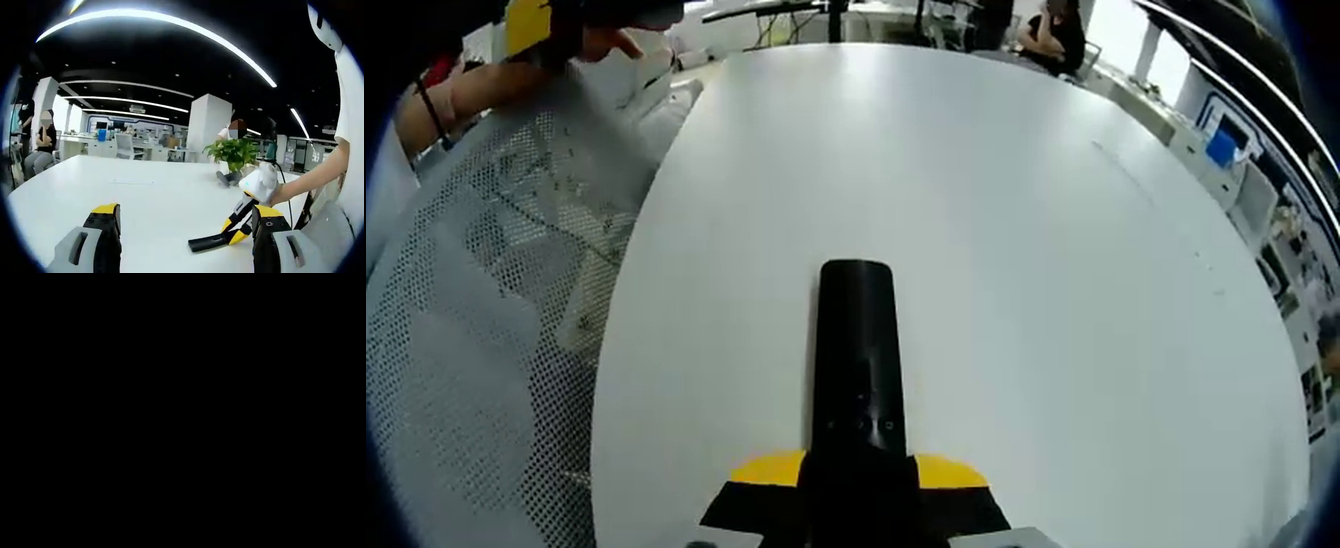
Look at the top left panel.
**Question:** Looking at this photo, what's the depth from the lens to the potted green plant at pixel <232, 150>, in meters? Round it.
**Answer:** 0.72 meters

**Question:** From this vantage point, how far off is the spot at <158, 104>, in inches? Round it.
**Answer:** 162 inches

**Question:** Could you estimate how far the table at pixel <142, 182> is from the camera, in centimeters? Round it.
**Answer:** 56 centimeters

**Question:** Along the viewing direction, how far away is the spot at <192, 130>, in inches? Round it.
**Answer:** 137 inches

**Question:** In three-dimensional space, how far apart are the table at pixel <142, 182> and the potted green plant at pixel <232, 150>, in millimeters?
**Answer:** 559 millimeters

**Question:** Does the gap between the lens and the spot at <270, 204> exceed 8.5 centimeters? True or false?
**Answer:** true

